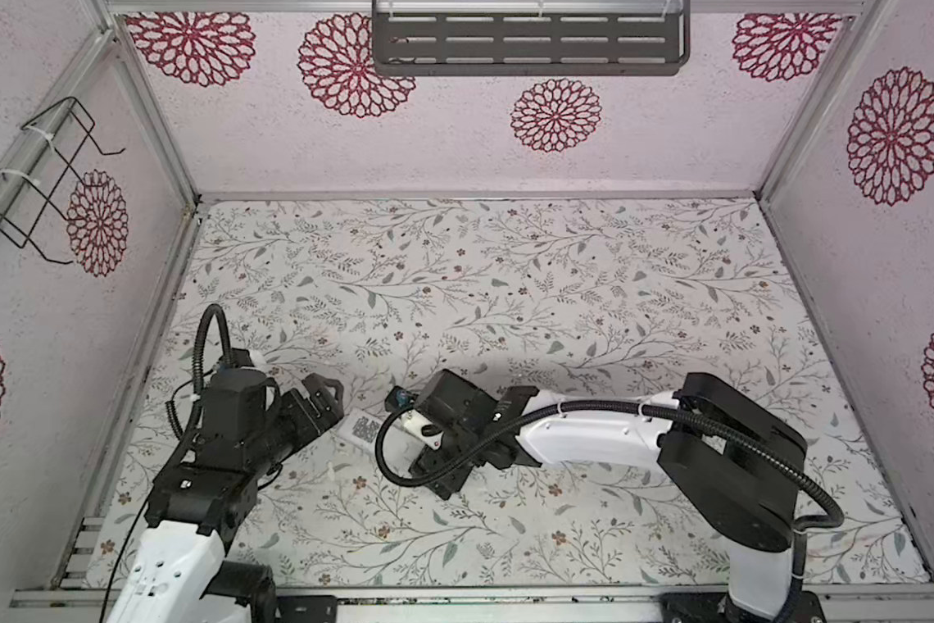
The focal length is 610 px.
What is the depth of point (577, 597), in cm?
78.6
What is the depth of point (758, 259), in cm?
113.6
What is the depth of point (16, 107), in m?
0.787
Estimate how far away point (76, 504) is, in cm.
89.8
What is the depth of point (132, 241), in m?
1.071
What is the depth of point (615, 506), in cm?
85.4
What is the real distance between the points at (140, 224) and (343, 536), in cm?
66.6
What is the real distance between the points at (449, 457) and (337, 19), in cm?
70.3
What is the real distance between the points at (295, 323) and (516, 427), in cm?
53.7
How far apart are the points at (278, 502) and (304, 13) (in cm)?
74.4
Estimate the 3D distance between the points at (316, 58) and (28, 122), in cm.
43.9
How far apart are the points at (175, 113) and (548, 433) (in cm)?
90.4
